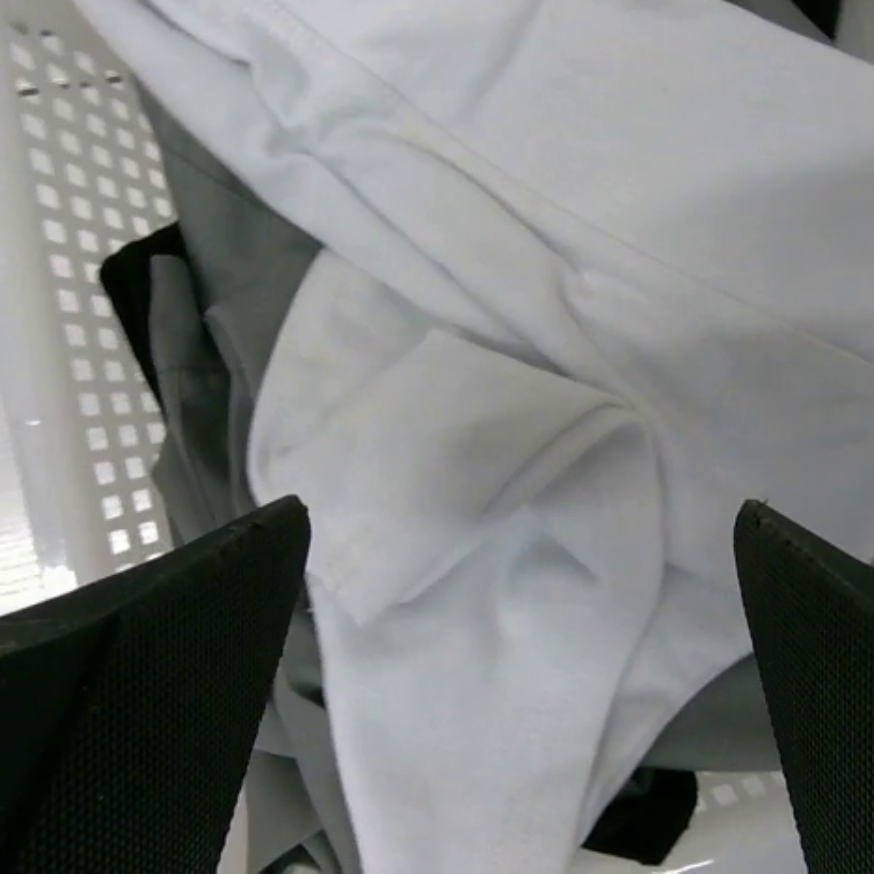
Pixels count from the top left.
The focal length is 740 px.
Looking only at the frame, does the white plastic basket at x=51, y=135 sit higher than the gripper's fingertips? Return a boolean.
True
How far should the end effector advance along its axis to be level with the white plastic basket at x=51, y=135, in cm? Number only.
11.6
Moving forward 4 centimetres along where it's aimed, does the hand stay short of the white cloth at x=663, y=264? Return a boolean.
True
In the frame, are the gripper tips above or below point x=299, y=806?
Above
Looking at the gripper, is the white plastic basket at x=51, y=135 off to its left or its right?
left
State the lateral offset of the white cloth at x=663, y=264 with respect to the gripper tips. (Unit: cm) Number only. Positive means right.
3.8
